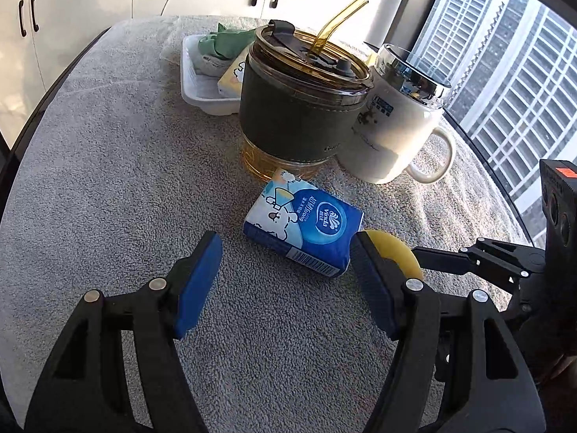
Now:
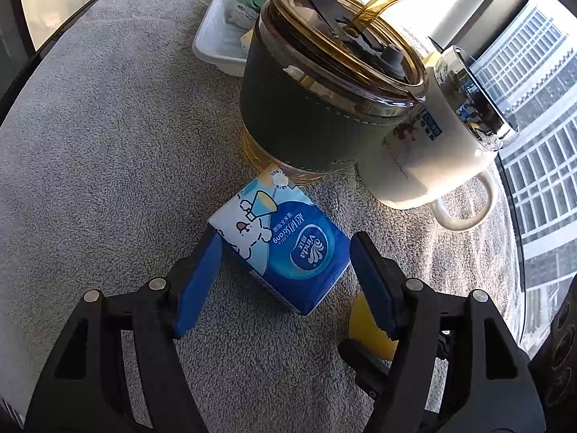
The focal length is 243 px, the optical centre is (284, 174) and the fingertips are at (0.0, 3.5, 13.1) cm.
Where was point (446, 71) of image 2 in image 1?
[383, 65]
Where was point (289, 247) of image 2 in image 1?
[313, 221]
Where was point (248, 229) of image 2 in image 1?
[278, 216]
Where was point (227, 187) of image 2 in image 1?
[246, 199]
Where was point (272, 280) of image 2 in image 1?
[309, 250]
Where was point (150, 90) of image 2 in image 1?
[153, 140]
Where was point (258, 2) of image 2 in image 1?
[221, 51]
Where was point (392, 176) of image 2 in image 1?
[367, 155]
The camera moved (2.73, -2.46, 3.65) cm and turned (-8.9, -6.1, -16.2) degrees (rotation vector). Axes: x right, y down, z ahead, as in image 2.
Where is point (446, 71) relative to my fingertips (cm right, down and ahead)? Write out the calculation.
Same point in image 1: (383, 65)
Lens distortion: too large to triangulate
Depth by eye ~ 11.4 cm
Right of the camera ~ 9.9 cm
Down from the camera ~ -6.2 cm
From the fingertips = (right, down, depth) - fingertips = (9.9, -6.2, 11.4) - (0.0, 3.5, 13.1) = (9.9, -9.7, -1.7) cm
Would closing now pinch that exact spot? no
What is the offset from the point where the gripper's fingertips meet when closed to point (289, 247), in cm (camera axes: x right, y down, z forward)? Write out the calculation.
Same point in image 1: (313, 221)
Lens distortion: small
Without the rotation = (313, 221) rotated by (8.9, 6.1, 16.2) degrees = (329, 193)
Disparity in y = 193 - 247 = -54 px
Pixels from centre = 193 - 174 = 19 px
Depth = (focal length * move down - pixels from centre * move ahead) / disparity = (243 * (-2.46) - 19 * 3.65) / (-54) = (-597.78 - 69.35) / (-54) = -667.13 / (-54) = 12.4 cm
Right of the camera ~ 0.3 cm
Down from the camera ~ 3.9 cm
From the fingertips = (right, down, depth) - fingertips = (0.3, 3.9, 12.4) - (0.0, 3.5, 13.1) = (0.3, 0.4, -0.7) cm
Would closing now pinch that exact spot? yes
